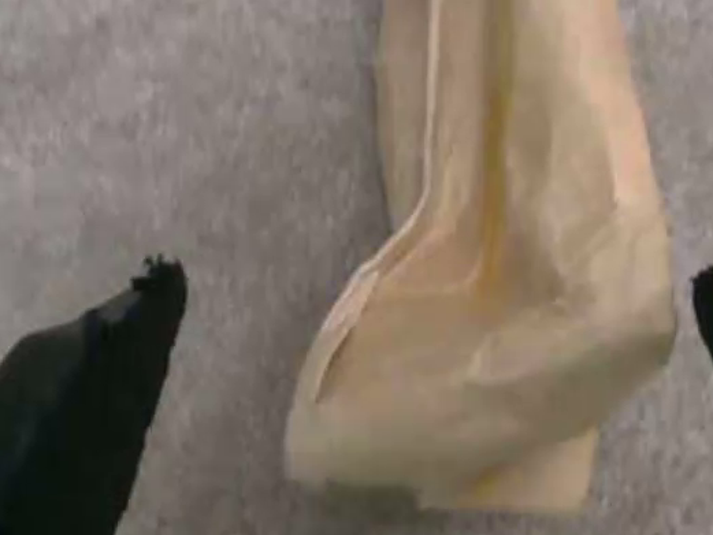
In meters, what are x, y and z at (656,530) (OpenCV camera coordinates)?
(0.085, 0.056, 0.181)

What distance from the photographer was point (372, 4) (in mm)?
213

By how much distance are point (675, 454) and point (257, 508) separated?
0.120 metres

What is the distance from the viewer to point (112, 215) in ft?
0.604

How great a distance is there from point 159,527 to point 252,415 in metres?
0.030

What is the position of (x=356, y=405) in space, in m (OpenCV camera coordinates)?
(0.000, 0.019, 0.124)

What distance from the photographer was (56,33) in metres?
0.196

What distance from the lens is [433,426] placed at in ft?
0.394

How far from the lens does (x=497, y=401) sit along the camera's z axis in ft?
0.385

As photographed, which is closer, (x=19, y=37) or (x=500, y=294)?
(x=500, y=294)

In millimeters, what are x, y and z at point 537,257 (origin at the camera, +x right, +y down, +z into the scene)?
(33, -1, 120)

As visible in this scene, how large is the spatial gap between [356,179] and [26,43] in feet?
0.319

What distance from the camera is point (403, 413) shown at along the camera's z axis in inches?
4.77

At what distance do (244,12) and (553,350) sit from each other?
135 mm

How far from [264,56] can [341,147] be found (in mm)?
32

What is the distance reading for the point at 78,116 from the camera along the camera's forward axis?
19.0cm

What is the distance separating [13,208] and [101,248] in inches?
0.95

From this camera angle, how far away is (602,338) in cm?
10.9

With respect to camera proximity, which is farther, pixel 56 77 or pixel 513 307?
pixel 56 77

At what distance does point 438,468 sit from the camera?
0.124m

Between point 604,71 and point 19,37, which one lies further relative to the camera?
point 19,37
